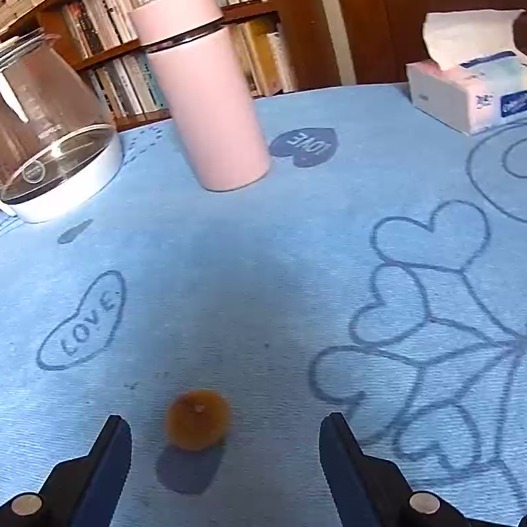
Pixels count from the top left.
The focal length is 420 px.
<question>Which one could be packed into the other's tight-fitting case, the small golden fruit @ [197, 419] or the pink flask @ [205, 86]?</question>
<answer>The small golden fruit.</answer>
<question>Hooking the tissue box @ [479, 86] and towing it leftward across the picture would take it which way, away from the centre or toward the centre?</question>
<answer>Toward the centre.</answer>
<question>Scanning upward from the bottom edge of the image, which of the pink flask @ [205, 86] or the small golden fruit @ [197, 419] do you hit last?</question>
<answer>The pink flask.</answer>
